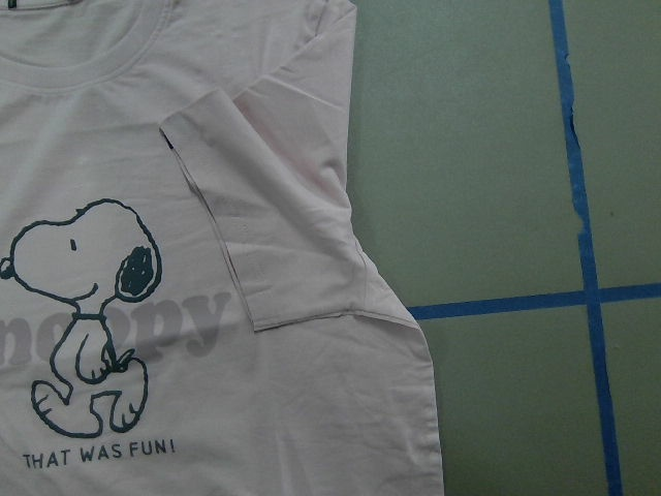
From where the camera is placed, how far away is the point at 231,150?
353 millimetres

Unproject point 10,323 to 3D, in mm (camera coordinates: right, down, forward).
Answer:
(-237, 57, 351)

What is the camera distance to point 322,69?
0.36m

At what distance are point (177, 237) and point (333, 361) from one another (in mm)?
146

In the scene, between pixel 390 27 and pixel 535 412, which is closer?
pixel 535 412

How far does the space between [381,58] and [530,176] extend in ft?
0.46

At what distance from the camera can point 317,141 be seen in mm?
352

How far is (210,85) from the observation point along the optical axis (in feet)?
1.18

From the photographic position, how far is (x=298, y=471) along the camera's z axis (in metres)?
0.34

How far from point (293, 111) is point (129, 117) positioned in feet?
0.41

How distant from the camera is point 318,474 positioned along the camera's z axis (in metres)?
0.34

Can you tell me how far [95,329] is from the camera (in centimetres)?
34.9

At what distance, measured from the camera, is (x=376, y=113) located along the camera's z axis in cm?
35.3

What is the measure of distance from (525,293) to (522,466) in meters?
0.12

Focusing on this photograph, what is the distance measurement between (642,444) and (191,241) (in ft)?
1.15

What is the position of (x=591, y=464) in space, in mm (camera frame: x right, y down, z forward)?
(181, 152, 332)

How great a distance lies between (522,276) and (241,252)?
203 mm

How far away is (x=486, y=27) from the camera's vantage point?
0.35 m

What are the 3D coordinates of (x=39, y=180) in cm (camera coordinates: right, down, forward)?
(-21.9, -5.0, 35.8)
